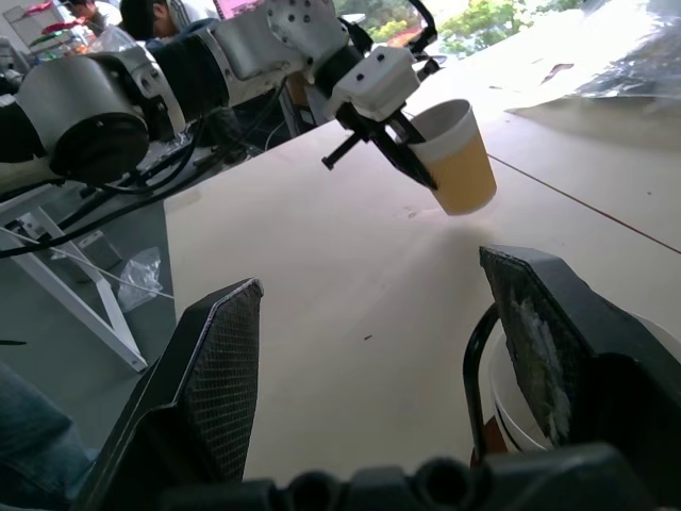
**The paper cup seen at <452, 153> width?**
2.0 in

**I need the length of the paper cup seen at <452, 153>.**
3.9 in

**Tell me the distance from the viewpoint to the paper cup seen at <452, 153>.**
13.5 in

